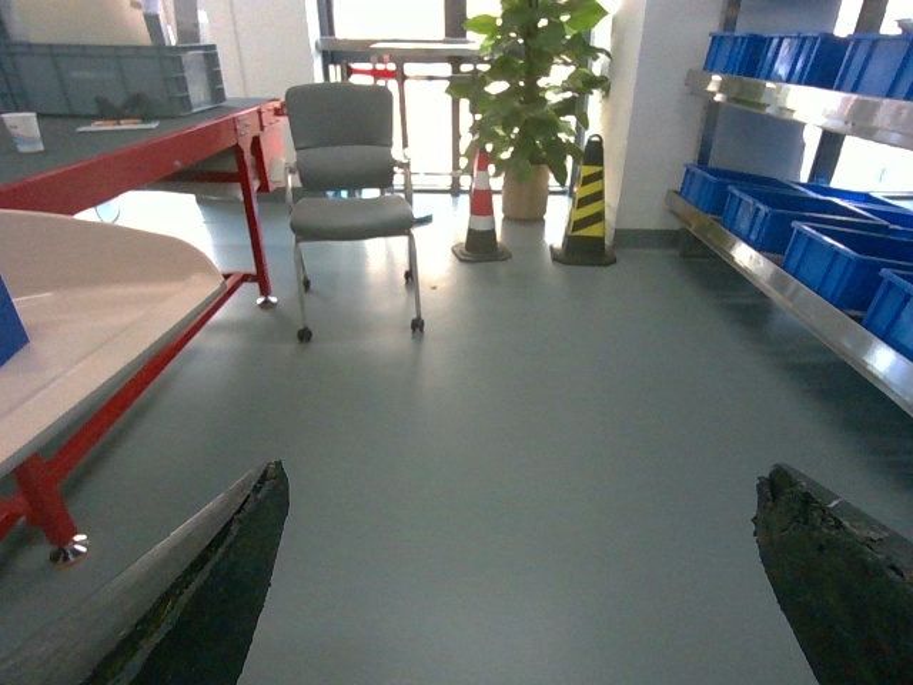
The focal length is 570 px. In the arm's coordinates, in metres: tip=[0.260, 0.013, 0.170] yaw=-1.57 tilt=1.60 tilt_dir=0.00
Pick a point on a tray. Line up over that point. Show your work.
Tray: pixel (87, 308)
Spot straight below the gripper: (501, 677)
Error right in the image ≈ -0.222 m
Error up in the image ≈ 0.209 m
Image right, in the arm's axes = (cos(yaw), sin(yaw)) = (cos(-1.57), sin(-1.57)) = (0.001, -1.000)
Image up, in the arm's axes = (-sin(yaw), cos(yaw)) = (1.000, 0.001)
Move = error right × image right + error up × image up = -0.222 × (0.001, -1.000) + 0.209 × (1.000, 0.001) = (0.209, 0.222) m
Goal = tip + move = (0.260, 0.013) + (0.209, 0.222) = (0.469, 0.235) m
Length of the move = √(0.209² + 0.222²) = 0.305 m
Lined up to begin with (within 0.02 m)? 0.305 ≥ 0.02, so no
